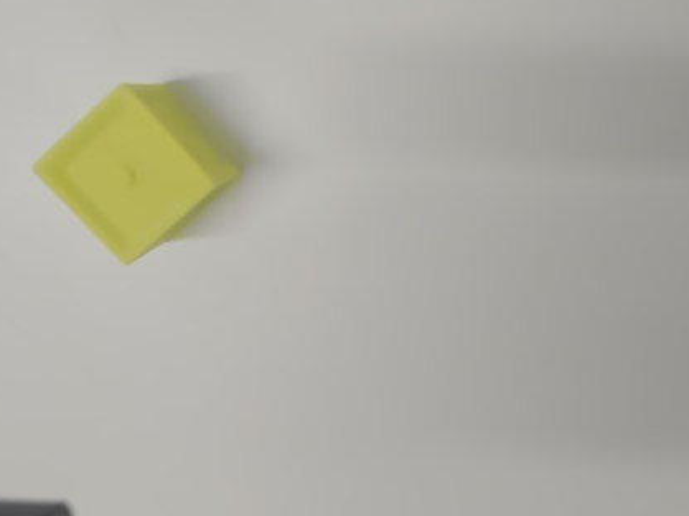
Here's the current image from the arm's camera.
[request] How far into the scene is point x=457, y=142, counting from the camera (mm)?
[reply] about 394 mm
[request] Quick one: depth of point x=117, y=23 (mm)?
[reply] about 402 mm
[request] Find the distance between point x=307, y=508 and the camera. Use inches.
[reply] about 17.3 in
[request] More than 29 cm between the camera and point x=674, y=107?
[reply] yes
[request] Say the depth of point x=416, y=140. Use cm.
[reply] about 39.6 cm
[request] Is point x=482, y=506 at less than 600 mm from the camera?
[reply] yes
